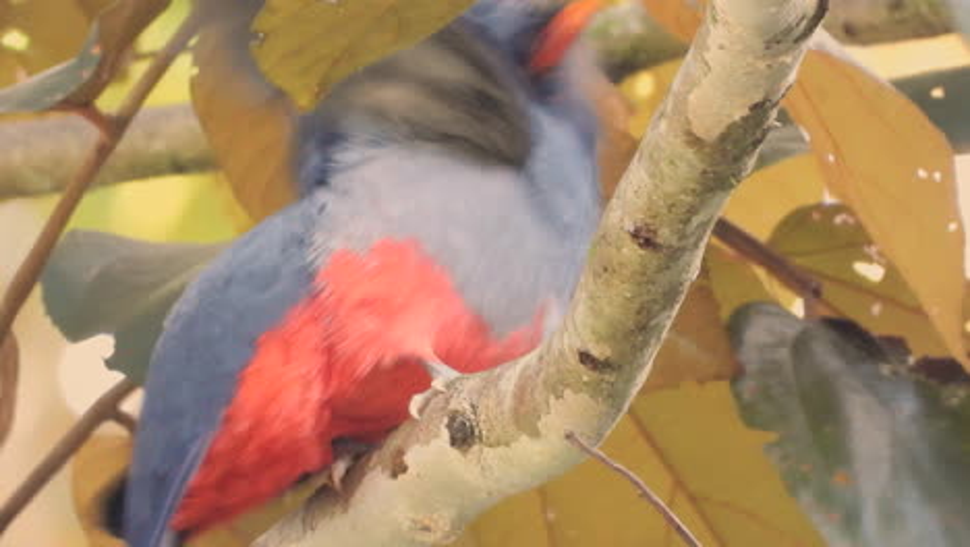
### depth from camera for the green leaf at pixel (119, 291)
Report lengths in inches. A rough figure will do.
30 inches

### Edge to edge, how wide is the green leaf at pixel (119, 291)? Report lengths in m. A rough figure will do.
0.06 metres

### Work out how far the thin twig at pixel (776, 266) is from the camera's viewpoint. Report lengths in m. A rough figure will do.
0.75 metres

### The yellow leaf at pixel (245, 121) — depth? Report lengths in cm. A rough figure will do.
71 centimetres

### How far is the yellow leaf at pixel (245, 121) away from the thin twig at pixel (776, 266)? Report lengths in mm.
171 millimetres

